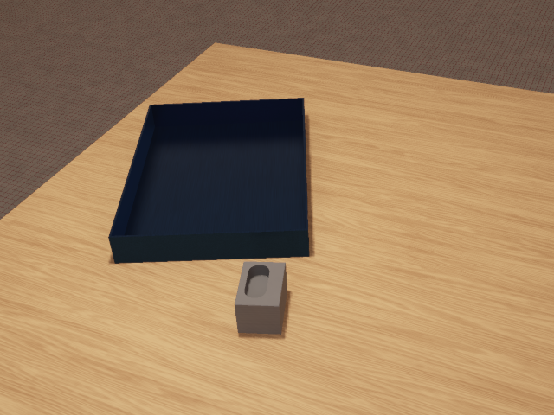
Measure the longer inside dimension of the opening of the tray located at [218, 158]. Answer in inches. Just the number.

13

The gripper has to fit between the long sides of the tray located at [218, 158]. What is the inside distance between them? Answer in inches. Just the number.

9

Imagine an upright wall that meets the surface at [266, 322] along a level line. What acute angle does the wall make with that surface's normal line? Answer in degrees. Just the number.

90

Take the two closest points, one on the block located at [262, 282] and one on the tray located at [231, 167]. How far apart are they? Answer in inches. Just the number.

2

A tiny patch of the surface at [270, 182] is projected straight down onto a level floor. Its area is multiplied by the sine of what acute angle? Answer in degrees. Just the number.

90

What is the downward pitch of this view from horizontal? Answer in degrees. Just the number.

37

